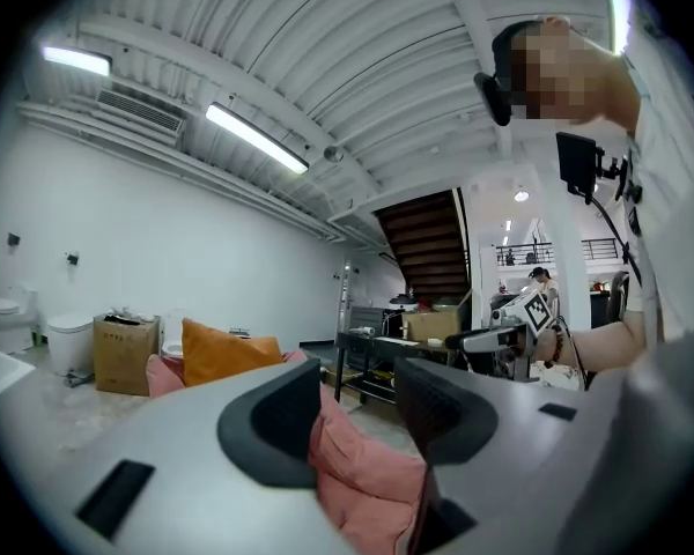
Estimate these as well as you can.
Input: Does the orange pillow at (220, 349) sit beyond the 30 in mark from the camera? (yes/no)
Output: no
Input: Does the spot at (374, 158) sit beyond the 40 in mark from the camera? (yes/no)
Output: yes
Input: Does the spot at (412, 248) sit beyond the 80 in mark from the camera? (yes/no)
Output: yes
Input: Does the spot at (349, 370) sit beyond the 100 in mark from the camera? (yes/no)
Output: no
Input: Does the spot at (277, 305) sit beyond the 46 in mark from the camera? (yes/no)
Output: yes
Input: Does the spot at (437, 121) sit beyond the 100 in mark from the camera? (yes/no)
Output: no
